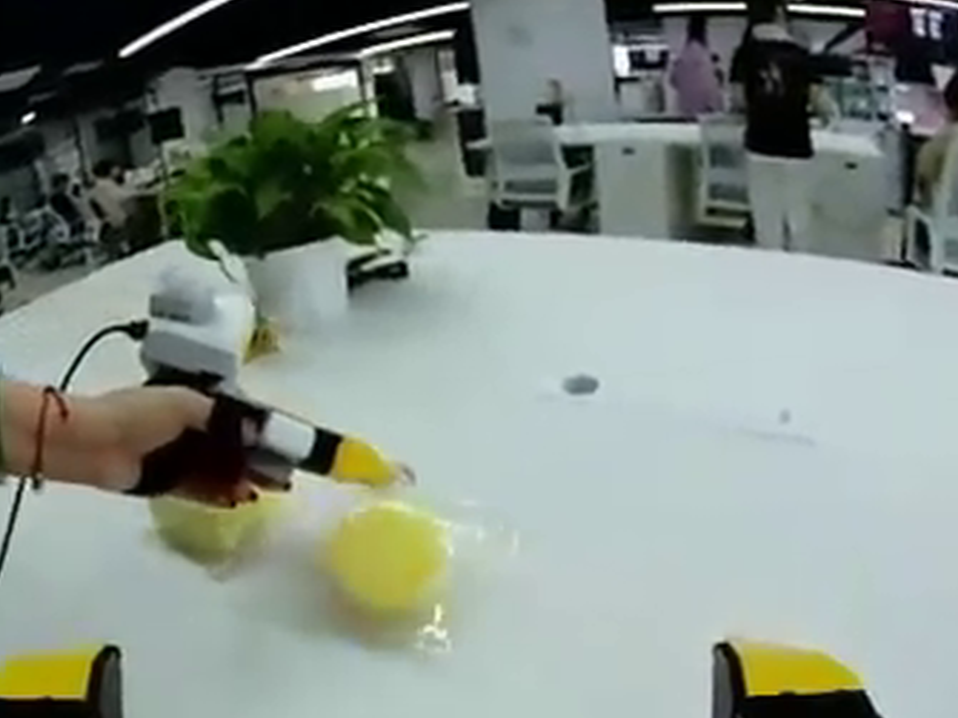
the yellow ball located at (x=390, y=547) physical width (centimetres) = 8
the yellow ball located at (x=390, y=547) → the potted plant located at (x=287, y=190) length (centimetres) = 56
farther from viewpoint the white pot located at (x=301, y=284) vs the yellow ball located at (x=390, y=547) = white pot
